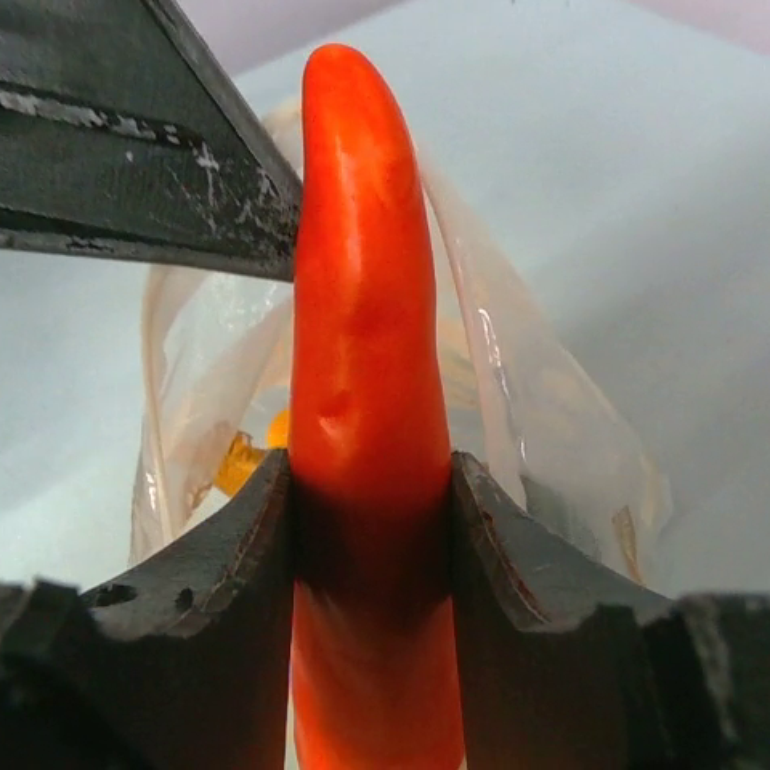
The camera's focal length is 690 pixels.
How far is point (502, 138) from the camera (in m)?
0.534
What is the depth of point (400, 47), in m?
0.635
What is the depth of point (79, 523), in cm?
35.9
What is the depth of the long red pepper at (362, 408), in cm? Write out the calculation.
True span: about 2.7 cm
Opposite edges: (291, 411), (444, 405)
Span in the image = sqrt((444 - 291)^2 + (411 - 405)^2) = 153 px
Depth = focal length * true span / span in the image = 690 * 2.7 / 153 = 12.2 cm
